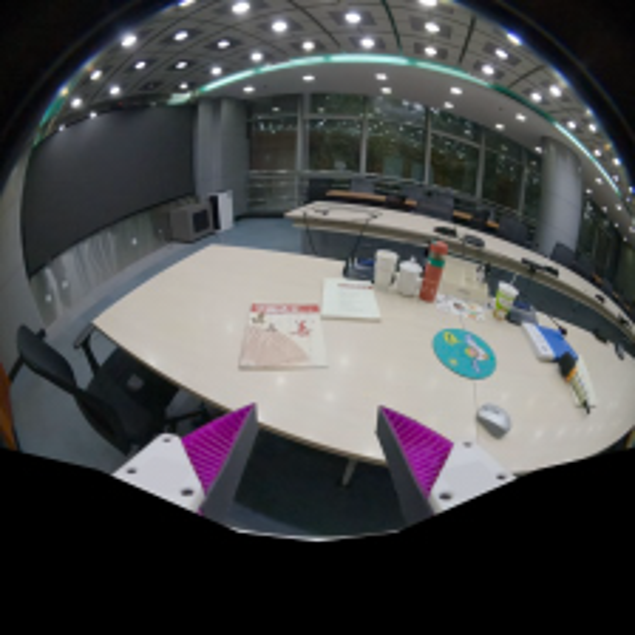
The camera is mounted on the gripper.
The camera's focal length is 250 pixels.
Prompt: What's the range from the camera to the point at <358, 301>?
Response: roughly 32.3 in

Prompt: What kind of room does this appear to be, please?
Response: A conference or meeting room

Prompt: Say the depth of the long pale worktop at <199, 318>.
Response: roughly 28.5 in

Prompt: For this image, determine the depth of the mouse at <494, 420>.
Response: roughly 15.6 in

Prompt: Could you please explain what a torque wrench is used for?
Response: A torque wrench is used to tighten a bolt or nut to a specific torque.

Prompt: Report the depth value at the round teal disc at <463, 352>.
Response: roughly 24.5 in

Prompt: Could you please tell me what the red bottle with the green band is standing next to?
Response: The red bottle is standing next to a white lidded container on the table.

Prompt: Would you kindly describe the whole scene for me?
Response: A gripper with purple ridged inner faces reaches toward a pale table holding printed papers, drink containers, a colourful round mat and a computer mouse. Behind it are more long tables, dark chairs and tall windows. A large dark screen is on the left wall, and many small lights shine from the ceiling.

